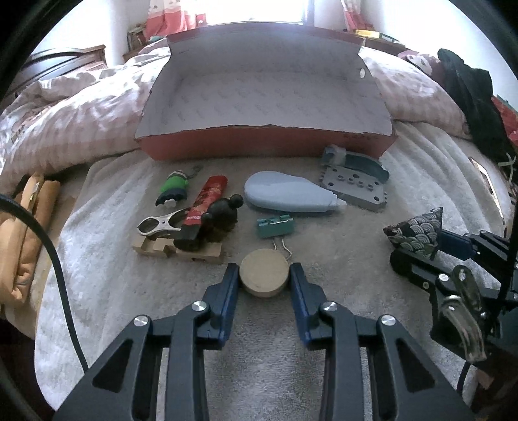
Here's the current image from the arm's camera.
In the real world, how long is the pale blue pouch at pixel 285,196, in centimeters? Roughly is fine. 8 cm
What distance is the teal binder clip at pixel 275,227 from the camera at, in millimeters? 141 mm
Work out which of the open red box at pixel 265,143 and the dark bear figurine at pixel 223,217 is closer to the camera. the dark bear figurine
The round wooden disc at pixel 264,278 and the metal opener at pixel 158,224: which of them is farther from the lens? the metal opener
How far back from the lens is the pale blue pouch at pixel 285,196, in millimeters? 154 mm
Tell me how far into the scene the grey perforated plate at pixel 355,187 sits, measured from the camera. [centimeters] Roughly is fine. 17 cm
